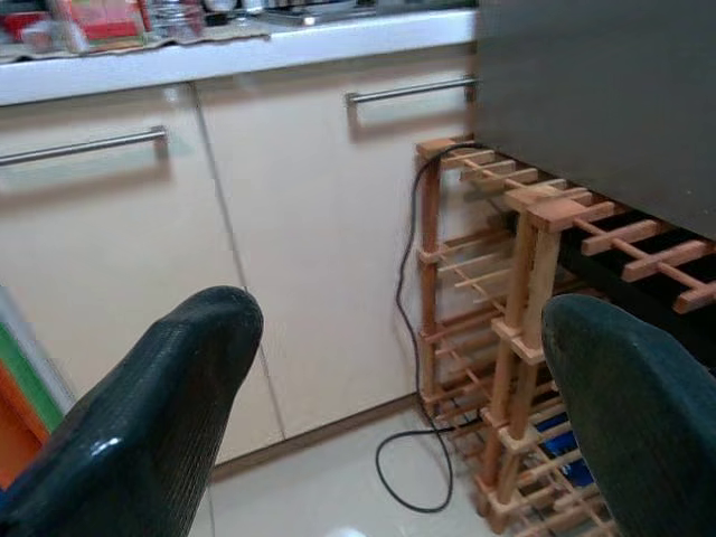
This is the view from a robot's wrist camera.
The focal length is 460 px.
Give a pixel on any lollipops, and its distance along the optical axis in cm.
I'd need a view that shows the lollipops, and this one doesn't.

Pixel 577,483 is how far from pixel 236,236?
Roughly 63.0 cm.

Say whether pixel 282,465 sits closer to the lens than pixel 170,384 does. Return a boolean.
False

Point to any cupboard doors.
124,256

